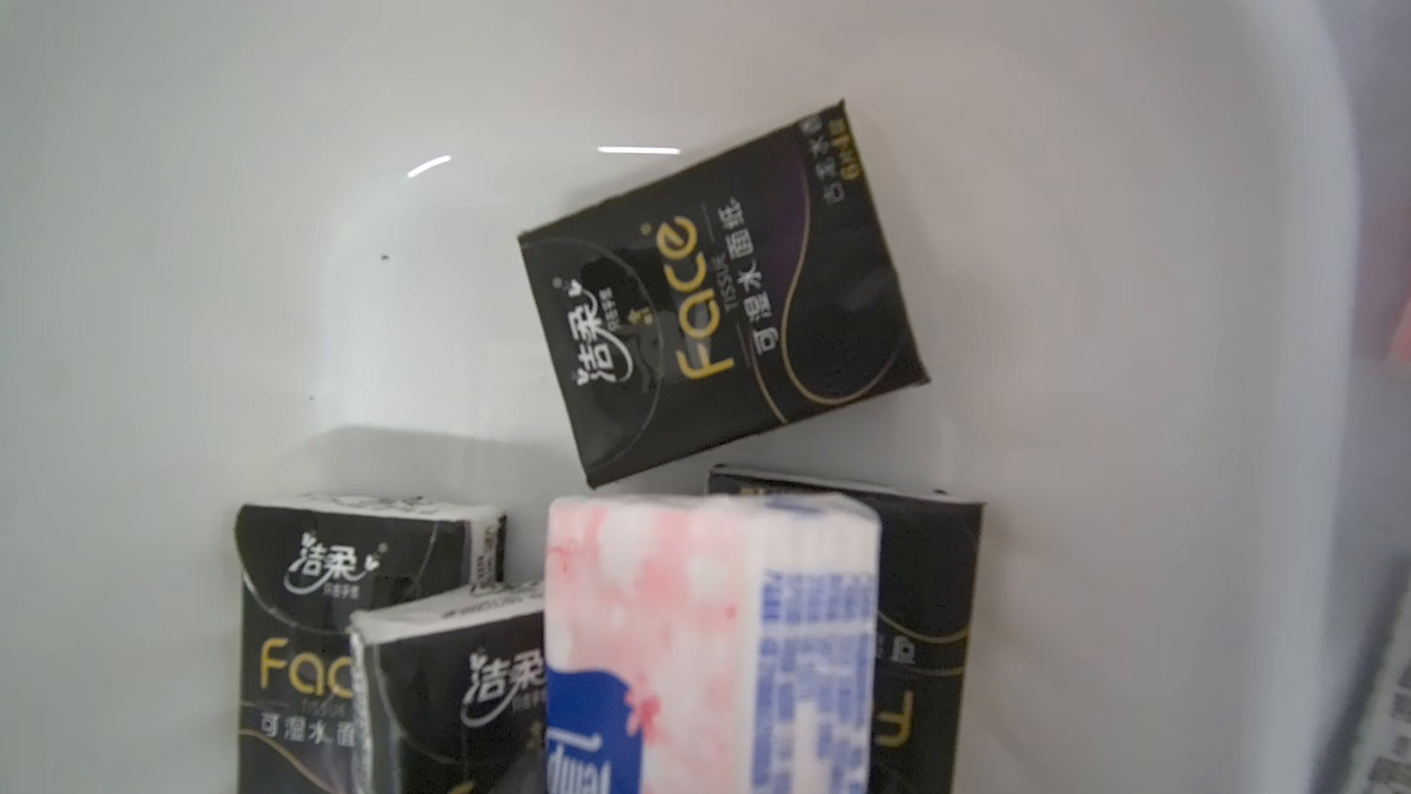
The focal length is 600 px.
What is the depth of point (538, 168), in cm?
12.8
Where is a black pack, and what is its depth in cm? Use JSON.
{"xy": [718, 288], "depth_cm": 10.4}
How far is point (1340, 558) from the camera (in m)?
0.115
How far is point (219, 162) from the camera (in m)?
0.110
